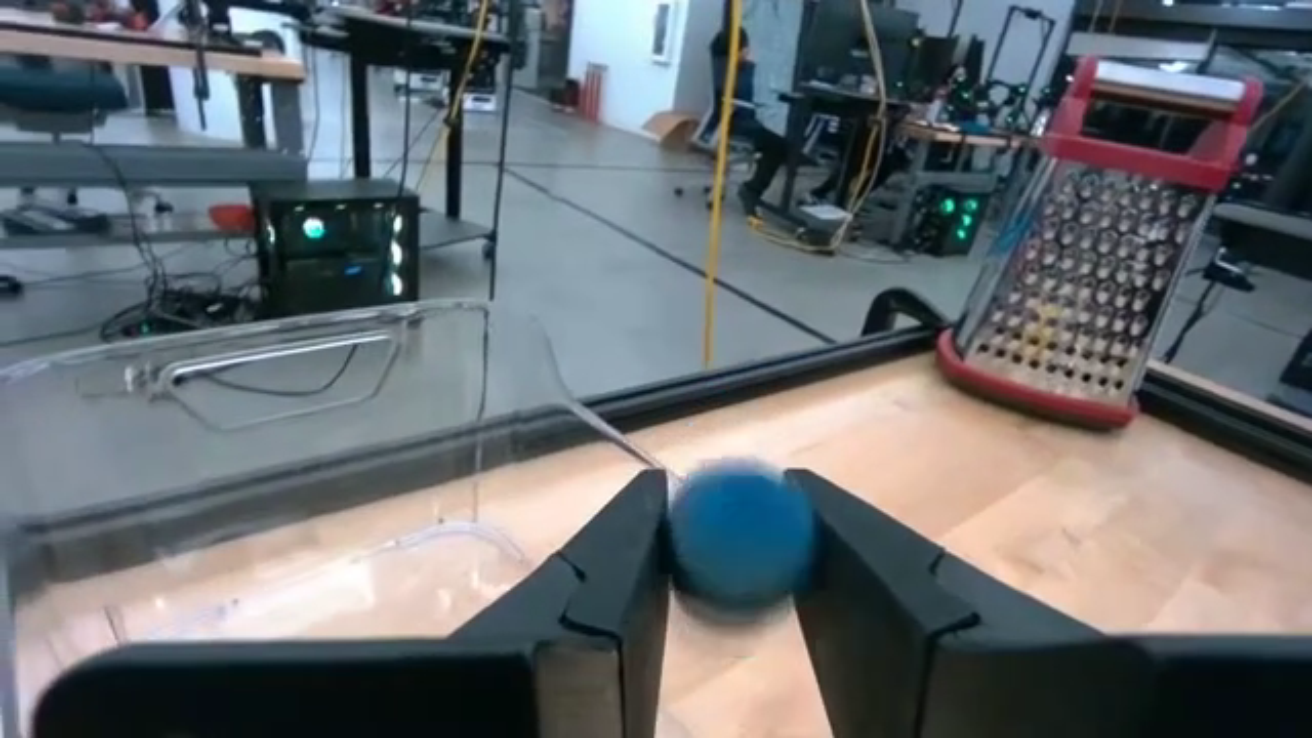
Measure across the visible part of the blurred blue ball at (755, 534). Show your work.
Physical size: about 1.9 cm
Edge pixels: (669, 534), (814, 534)
Apparent size = 814 - 669 = 145 px
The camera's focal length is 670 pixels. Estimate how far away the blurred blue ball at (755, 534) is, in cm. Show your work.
Depth = focal length * physical size / apparent size = 670 * 1.9 / 145 = 8.8 cm
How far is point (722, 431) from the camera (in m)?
0.429
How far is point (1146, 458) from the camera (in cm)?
49.2
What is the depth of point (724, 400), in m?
0.461
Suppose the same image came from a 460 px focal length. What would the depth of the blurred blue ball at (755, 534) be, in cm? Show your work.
Depth = focal length * physical size / apparent size = 460 * 1.9 / 145 = 6.0 cm
